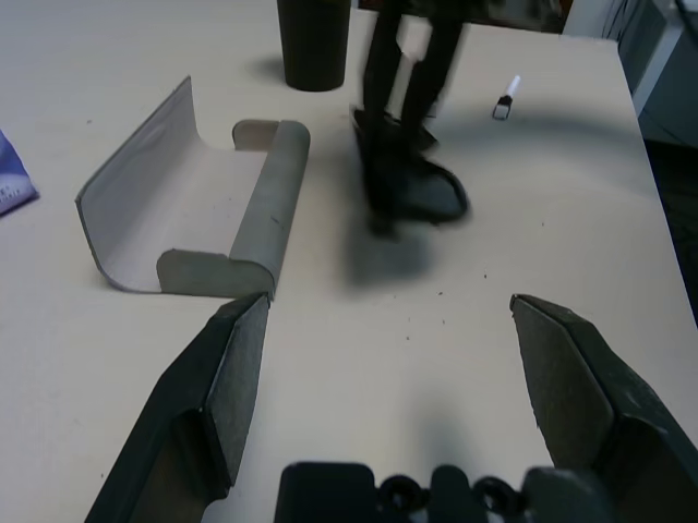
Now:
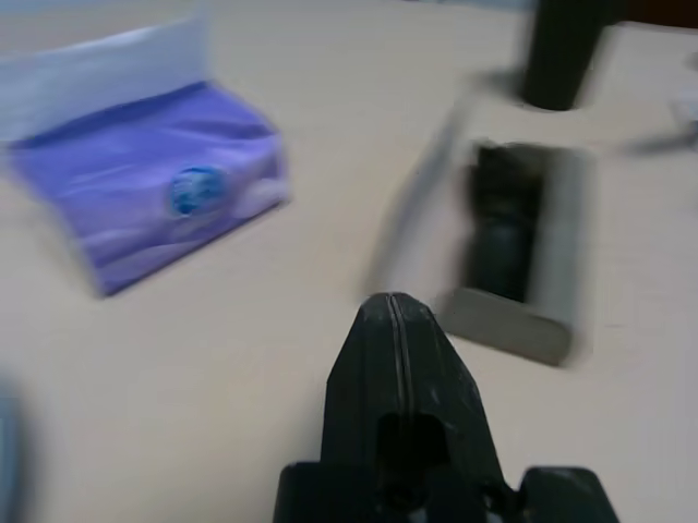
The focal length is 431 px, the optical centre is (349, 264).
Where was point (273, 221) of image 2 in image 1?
[14, 220]
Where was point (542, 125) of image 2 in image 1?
[302, 106]
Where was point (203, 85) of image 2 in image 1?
out of view
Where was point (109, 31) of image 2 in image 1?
out of view
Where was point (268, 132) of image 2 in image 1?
out of view
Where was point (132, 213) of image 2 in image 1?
out of view
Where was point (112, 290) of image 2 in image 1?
out of view
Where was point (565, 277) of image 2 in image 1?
[269, 226]
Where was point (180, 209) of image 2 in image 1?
out of view
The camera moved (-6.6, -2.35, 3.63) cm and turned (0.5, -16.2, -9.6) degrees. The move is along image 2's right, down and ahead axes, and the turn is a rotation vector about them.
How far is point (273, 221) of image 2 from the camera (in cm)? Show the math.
In image 1: (14, 220)
Lens distortion: small
With the camera's turn undone = (14, 220) rotated by (-0.5, 16.2, 9.6) degrees = (187, 192)
Parallax in x = 187 - 273 = -86 px
Pixels from centre = 187 - 349 = -162 px
Depth = (focal length * move right - pixels from centre * move ahead) / parallax = (431 * (-6.6) - (-162) * 3.63) / (-86) = (-2844.6 - (-588.06)) / (-86) = -2256.54 / (-86) = 26.2 cm
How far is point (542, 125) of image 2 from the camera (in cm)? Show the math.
In image 1: (302, 106)
Lens distortion: small
With the camera's turn undone = (302, 106) rotated by (-0.5, 16.2, 9.6) degrees = (452, 112)
Parallax in x = 452 - 542 = -90 px
Pixels from centre = 452 - 349 = 103 px
Depth = (focal length * move right - pixels from centre * move ahead) / parallax = (431 * (-6.6) - 103 * 3.63) / (-90) = (-2844.6 - 373.89) / (-90) = -3218.49 / (-90) = 35.8 cm
